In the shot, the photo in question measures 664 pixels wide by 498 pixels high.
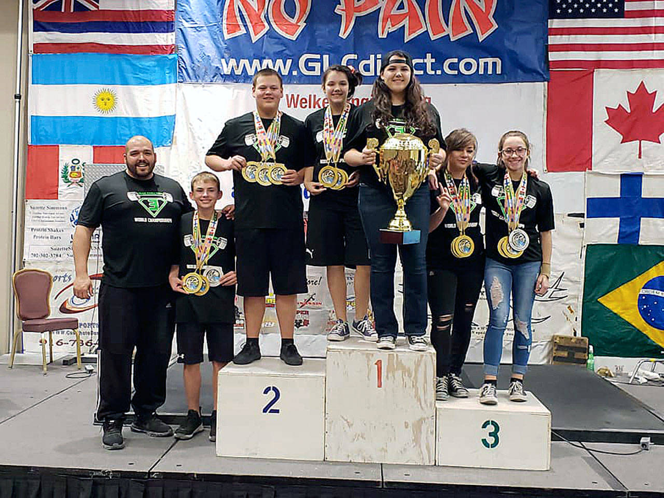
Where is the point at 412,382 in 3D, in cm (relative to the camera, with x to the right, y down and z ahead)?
(38, 64, 321)

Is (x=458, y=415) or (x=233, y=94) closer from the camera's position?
(x=458, y=415)

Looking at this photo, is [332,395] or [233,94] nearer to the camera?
[332,395]

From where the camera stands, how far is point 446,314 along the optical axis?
11.3ft

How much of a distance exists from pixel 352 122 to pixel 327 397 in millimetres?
1334

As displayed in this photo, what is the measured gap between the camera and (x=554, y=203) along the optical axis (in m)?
5.58

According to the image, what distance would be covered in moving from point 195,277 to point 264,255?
376mm

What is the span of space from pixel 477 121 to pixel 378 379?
3077 mm

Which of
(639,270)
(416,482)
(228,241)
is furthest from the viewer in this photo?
(639,270)

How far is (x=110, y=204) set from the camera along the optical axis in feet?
11.2

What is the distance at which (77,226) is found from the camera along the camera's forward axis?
343 centimetres

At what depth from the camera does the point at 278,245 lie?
11.2ft

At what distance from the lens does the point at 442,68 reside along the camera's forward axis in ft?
18.4

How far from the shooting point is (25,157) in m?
5.97

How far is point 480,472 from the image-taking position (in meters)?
3.13

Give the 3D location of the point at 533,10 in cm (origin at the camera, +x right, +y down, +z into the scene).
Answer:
(166, -198, 557)

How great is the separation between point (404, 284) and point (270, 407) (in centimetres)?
89

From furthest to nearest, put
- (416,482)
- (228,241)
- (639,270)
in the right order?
(639,270) → (228,241) → (416,482)

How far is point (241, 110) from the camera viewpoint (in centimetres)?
570

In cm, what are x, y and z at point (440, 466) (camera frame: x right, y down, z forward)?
(51, 103, 320)

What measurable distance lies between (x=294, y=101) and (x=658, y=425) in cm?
365

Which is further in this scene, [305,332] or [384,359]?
[305,332]

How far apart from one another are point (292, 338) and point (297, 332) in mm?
2113
